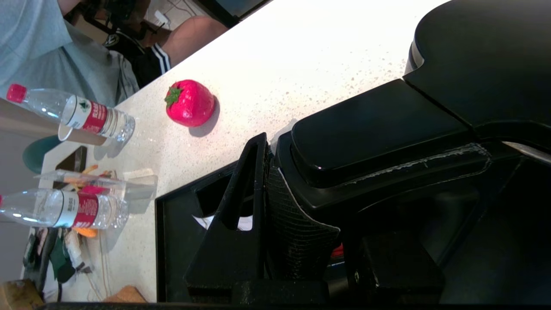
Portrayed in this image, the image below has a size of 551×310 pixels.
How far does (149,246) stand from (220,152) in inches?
8.79

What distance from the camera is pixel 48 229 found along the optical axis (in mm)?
722

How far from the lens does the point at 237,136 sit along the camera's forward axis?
42.8cm

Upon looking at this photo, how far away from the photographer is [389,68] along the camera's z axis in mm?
315

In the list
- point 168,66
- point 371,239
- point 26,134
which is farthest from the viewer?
point 26,134

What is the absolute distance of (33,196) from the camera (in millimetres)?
447

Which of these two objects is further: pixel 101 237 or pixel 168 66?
pixel 168 66

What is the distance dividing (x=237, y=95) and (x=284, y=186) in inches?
14.78

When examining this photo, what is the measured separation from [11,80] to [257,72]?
797 mm

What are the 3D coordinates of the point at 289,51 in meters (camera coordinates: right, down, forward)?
(0.021, -0.155, 0.403)

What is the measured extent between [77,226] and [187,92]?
32.1 centimetres

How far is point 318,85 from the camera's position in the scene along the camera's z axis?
366 millimetres

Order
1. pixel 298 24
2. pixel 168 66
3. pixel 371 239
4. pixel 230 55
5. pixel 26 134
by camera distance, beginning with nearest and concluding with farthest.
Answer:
pixel 371 239, pixel 298 24, pixel 230 55, pixel 168 66, pixel 26 134

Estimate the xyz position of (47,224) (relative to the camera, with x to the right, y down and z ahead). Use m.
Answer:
(-0.383, 0.109, 0.463)

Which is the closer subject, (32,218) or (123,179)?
(32,218)

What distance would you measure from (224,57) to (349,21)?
225 mm

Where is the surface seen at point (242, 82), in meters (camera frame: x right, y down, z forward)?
(-0.052, -0.122, 0.446)

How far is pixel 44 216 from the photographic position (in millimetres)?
455

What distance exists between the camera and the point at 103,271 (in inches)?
21.91

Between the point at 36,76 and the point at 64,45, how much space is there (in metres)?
0.123

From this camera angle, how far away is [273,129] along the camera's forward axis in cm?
39.4

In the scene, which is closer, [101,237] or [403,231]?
[403,231]

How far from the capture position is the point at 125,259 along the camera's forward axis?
527 mm
